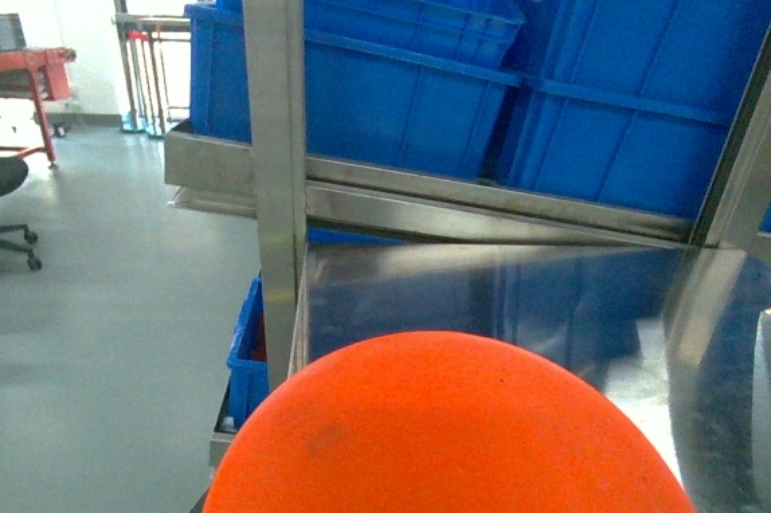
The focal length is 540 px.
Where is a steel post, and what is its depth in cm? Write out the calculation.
Position in the image: (277, 181)
Opposite edges: (254, 191), (304, 188)
Span in the image = sqrt((304 - 254)^2 + (191 - 188)^2) = 50 px
Actual span ≈ 6.3 cm
Distance from the camera = focal length * actual span / span in the image = 540 * 6.3 / 50 = 68.0 cm
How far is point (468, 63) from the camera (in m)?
0.76
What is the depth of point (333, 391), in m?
0.07
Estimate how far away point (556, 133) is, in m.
0.76
